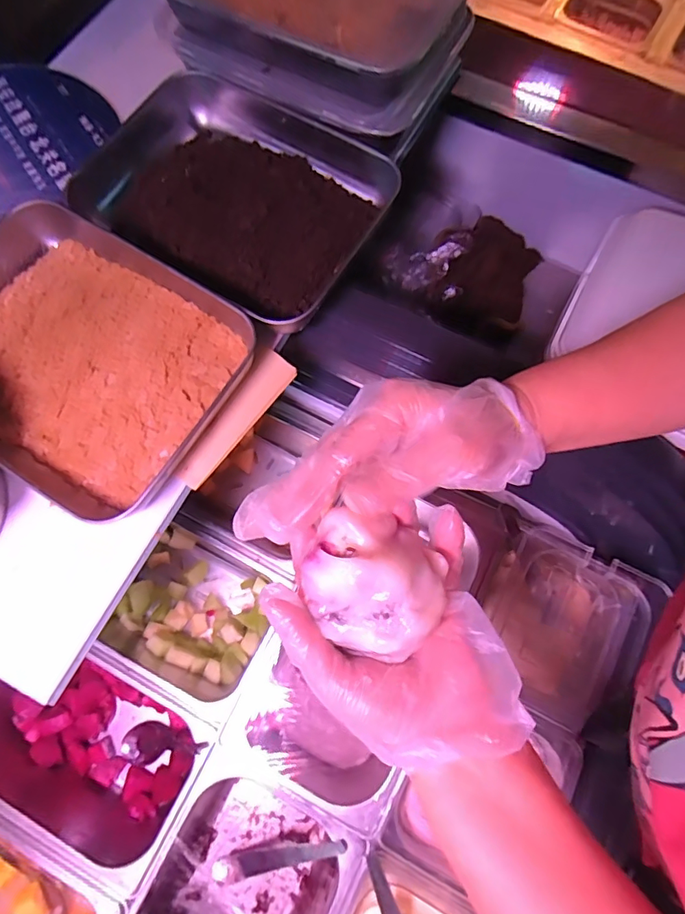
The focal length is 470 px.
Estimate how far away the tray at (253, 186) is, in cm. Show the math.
Endpoints: (126, 121), (353, 258)
True size ≈ 23.8 cm
Size in the image = √((353 − 126)² + (258 − 121)²) = 265 px
Distance = focal length × true size ÷ size in the image = 470 × 23.8 ÷ 265 = 42.2 cm
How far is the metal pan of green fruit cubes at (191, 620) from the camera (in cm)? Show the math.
Endpoints: (226, 531), (131, 681)
True size ≈ 20.4 cm
Size in the image = √((226 − 131)² + (681 − 531)²) = 178 px
Distance = focal length × true size ÷ size in the image = 470 × 20.4 ÷ 178 = 53.9 cm
